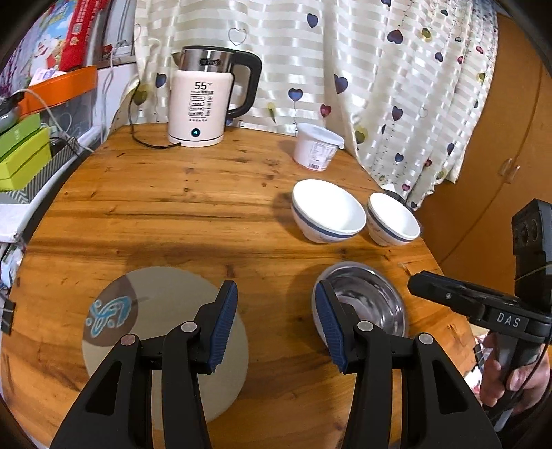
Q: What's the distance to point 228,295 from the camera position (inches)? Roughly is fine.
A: 4 in.
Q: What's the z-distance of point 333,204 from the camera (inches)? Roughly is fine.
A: 13 in.
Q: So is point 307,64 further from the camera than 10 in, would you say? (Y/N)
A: Y.
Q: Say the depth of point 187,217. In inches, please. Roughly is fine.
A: 11 in.
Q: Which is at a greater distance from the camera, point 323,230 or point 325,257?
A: Point 325,257.
